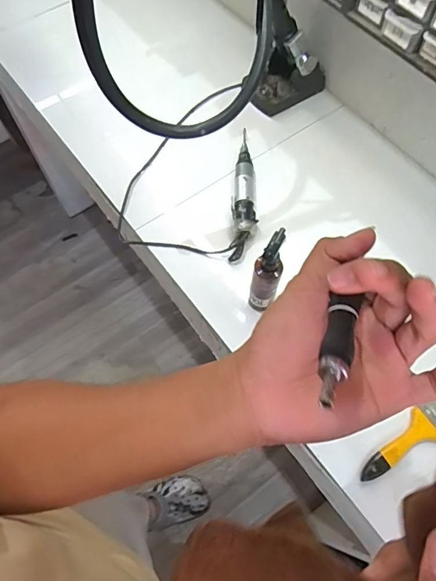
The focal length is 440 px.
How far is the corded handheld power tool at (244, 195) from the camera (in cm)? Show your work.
Edges: (244, 127), (235, 263)
Physical span parallel to the image plane ≈ 22.8 cm
Span in pixels = √((244 − 235)² + (263 − 127)²) = 136 px
Distance from the camera = focal length × physical span ÷ span in pixels = 440 × 22.8 ÷ 136 = 73.8 cm
